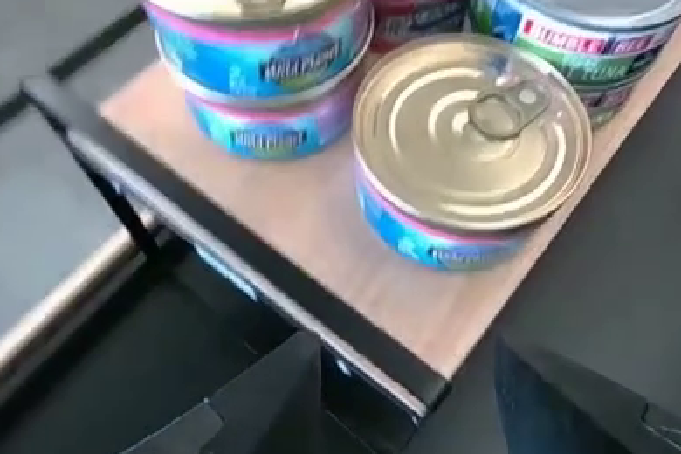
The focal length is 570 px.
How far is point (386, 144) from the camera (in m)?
0.19
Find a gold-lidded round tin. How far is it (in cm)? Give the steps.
Position in the image: (470, 119)
Edge pixels: (378, 65), (538, 221)
Span in pixels = √((538 - 378)² + (221 - 65)²) = 223 px
Physical span ≈ 7.6 cm
Depth = focal length × physical span / span in pixels = 570 × 7.6 / 223 = 19.4 cm
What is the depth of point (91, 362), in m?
0.36
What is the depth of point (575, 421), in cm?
7.3
